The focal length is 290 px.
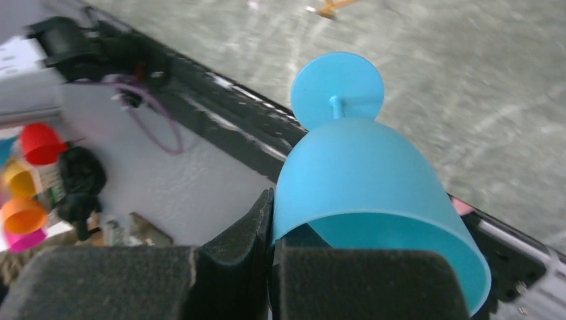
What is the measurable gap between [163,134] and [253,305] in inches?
22.58

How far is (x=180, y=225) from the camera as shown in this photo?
646 mm

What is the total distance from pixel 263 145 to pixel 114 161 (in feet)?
1.466

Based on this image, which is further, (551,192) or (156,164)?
(156,164)

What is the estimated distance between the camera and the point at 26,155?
26.61 inches

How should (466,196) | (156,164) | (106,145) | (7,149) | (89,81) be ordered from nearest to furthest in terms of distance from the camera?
(466,196) < (89,81) < (156,164) < (106,145) < (7,149)

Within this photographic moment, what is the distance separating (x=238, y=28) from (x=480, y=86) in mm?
322

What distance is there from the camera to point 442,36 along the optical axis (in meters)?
0.308

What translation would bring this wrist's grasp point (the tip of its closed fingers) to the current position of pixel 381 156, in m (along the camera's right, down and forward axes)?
(0.040, -0.020, -0.043)

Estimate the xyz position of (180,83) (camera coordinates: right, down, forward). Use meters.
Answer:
(-0.190, -0.133, 0.508)

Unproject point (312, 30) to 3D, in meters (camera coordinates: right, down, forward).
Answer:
(0.031, -0.166, 0.373)

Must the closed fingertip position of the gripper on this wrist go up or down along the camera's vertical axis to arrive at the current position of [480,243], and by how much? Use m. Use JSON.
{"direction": "down", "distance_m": 0.081}

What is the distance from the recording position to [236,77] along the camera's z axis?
451 millimetres

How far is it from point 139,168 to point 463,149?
2.071 ft

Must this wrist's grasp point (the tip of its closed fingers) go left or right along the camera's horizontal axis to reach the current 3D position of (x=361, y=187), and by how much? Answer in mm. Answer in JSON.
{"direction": "right", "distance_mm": 29}

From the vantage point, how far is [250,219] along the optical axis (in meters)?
0.101

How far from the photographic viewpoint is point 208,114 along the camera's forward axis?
0.497m

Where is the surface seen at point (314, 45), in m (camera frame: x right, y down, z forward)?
(0.035, -0.148, 0.378)

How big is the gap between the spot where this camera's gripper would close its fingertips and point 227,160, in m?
0.377

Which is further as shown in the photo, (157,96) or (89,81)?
(157,96)

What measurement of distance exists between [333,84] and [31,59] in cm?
44.3

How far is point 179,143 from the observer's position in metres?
0.561

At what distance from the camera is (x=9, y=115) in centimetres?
66.9

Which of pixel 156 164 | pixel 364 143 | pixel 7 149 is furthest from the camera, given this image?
pixel 7 149

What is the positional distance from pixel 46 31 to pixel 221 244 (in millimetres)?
518

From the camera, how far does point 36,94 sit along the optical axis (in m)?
0.709

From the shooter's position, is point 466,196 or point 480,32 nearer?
point 480,32
